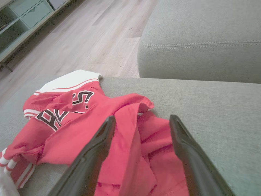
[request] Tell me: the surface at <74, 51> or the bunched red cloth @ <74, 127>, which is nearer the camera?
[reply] bunched red cloth @ <74, 127>
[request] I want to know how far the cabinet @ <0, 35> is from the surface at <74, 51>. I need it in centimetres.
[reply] 101
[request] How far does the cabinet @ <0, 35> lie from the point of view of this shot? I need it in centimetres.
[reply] 162
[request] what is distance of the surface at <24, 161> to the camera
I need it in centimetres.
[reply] 19
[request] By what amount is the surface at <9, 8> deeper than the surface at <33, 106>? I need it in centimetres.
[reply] 132
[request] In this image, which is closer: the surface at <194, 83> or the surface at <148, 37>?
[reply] surface at <194, 83>
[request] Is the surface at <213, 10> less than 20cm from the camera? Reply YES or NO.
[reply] NO.
